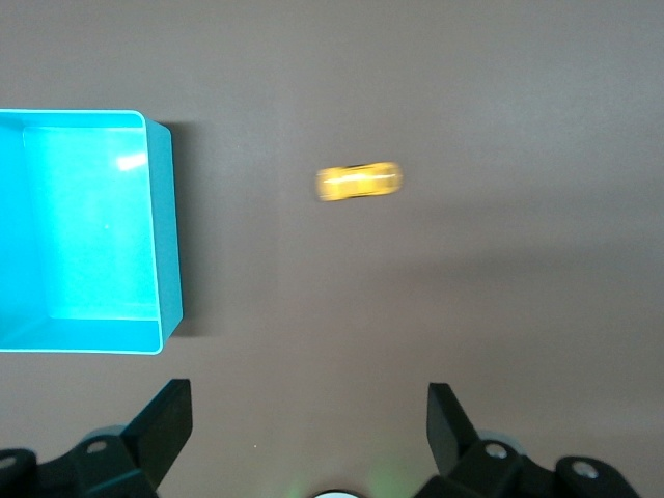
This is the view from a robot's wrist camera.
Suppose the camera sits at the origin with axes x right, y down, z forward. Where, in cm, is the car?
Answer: (3.6, -10.4, 59.6)
